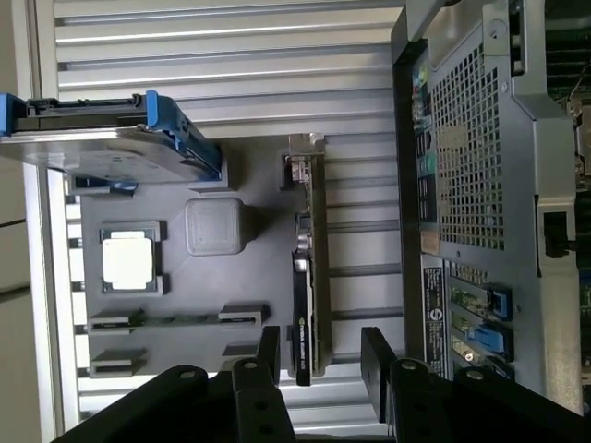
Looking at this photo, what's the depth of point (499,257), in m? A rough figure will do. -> 0.19 m
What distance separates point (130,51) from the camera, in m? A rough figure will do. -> 0.33 m
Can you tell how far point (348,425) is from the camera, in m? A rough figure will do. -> 0.33 m
